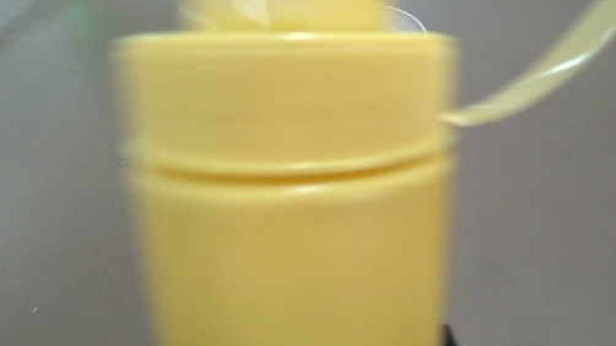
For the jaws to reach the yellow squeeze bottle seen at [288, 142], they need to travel 0.003 m to the left, 0.073 m up and 0.063 m back.
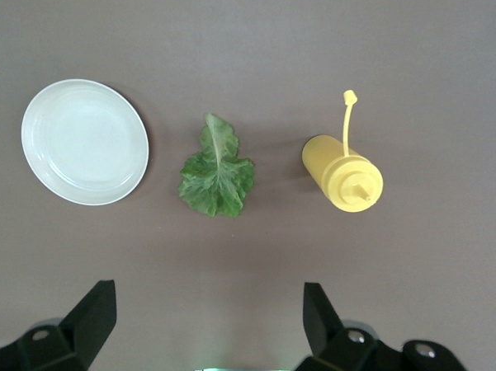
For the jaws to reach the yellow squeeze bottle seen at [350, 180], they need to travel 0.139 m to the right, 0.031 m up and 0.187 m forward.
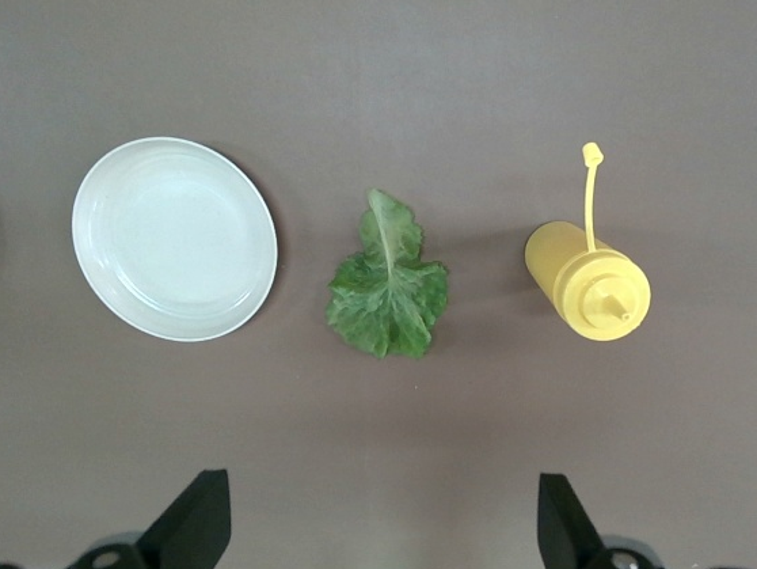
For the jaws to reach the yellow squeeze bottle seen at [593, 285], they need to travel 0.128 m to the right, 0.044 m up and 0.197 m forward.
